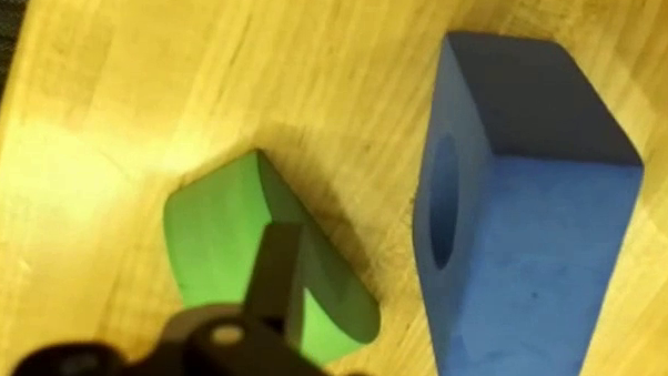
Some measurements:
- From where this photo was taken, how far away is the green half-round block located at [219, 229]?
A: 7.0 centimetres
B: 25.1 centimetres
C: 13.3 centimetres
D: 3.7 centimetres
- B
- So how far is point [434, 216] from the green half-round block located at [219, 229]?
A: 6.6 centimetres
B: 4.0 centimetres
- A
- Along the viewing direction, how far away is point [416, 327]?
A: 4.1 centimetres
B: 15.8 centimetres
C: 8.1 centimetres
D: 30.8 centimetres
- D
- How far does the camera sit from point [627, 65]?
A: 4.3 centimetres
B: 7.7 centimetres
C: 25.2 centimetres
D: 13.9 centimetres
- C
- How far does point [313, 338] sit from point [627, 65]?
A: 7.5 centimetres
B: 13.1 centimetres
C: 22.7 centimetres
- B
